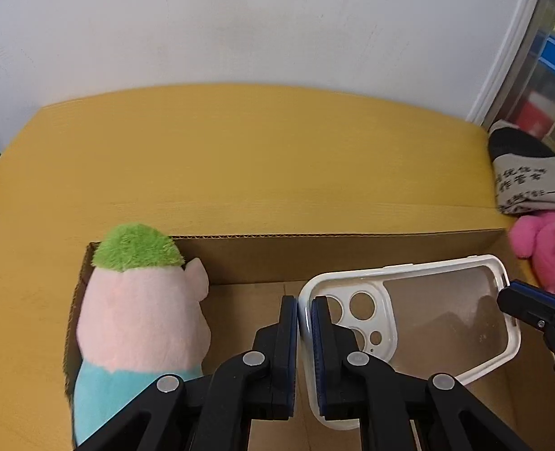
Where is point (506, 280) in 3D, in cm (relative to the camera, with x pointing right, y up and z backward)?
(15.7, -3.7, -14.0)

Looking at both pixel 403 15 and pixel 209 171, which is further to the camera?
pixel 403 15

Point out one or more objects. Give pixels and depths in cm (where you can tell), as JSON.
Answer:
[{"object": "cardboard box", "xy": [350, 245], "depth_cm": 24.4}, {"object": "clear phone case", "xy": [441, 317]}]

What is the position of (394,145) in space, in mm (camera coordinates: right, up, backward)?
(230, 161, -499)

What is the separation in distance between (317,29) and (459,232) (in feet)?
1.733

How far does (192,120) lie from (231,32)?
235 mm

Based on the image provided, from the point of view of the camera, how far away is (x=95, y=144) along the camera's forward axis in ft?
1.342

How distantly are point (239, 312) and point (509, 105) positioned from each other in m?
0.986

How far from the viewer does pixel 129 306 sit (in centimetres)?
13.9

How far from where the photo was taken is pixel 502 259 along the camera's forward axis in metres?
0.255

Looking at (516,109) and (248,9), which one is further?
(516,109)

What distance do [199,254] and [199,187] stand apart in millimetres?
164

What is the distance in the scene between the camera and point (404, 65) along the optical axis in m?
0.577

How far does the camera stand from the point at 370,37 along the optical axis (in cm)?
51.9

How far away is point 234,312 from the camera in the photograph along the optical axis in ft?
0.828

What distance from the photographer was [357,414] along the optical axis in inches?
2.38

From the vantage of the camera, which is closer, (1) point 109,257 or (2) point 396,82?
(1) point 109,257

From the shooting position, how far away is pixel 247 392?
0.213 ft
